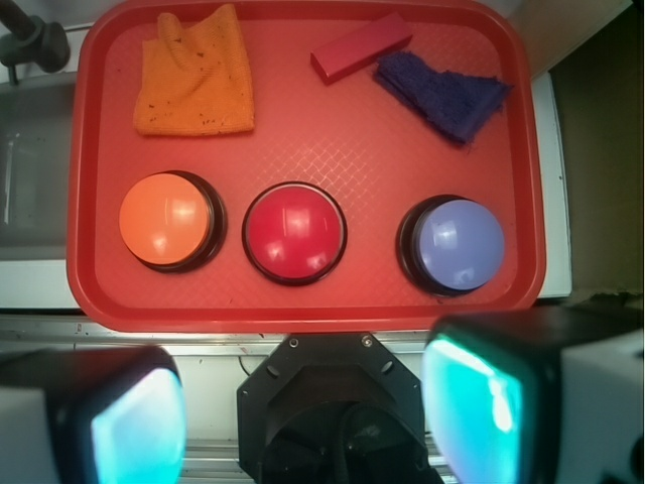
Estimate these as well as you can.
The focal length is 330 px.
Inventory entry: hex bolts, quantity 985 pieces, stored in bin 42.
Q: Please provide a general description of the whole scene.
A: A red tray rests on a white surface and holds an orange cloth, a dark blue cloth and a red block, with a row of orange, red and lavender-blue dome-shaped buttons below them. Black gripper parts with glowing blue-green faces are visible at the bottom of the view. A grey basin-like area lies to the left of the tray.
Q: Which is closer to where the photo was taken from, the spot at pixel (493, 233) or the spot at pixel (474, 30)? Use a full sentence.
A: In this photo, of the spot at pixel (493, 233) and the spot at pixel (474, 30), the one closer to the camera is the spot at pixel (493, 233).
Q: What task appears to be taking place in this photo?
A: Possibly matching or handling objects by colour
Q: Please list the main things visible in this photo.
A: Red tray, three dome-shaped buttons, two cloths, red block, gripper
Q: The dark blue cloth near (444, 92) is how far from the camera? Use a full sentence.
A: From the look of it, the dark blue cloth near (444, 92) is 283mm from the camera.
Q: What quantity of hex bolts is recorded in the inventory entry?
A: 985 pieces
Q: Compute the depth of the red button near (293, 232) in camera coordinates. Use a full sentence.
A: The camera is separated from the red button near (293, 232) by 256mm.
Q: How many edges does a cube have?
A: Twelve edges
